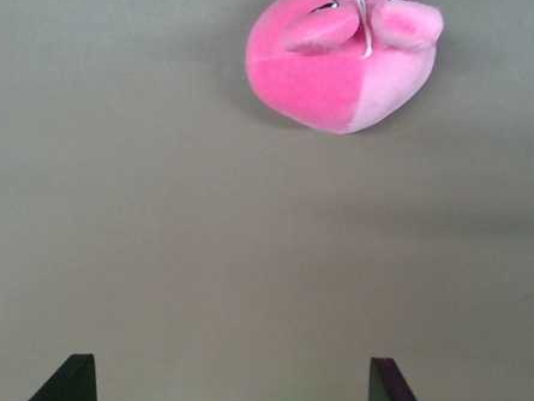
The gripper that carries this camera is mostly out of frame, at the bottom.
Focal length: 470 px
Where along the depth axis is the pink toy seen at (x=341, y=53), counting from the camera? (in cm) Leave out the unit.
37.6
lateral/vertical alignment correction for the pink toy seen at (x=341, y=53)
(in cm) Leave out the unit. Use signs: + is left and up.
[-7.4, 17.0]
